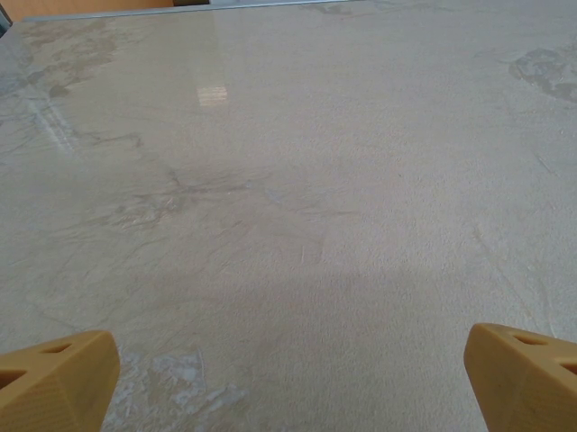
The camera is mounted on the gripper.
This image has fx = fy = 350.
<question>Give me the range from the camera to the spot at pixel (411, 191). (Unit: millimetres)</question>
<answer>202 mm</answer>
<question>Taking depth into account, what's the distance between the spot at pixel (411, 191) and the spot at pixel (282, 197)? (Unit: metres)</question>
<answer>0.074 m</answer>
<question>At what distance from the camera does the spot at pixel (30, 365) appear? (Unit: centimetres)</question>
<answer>7.2 cm</answer>
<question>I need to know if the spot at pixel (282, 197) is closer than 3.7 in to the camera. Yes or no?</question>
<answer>no</answer>
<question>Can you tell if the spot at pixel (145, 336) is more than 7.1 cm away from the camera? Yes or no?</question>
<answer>yes</answer>
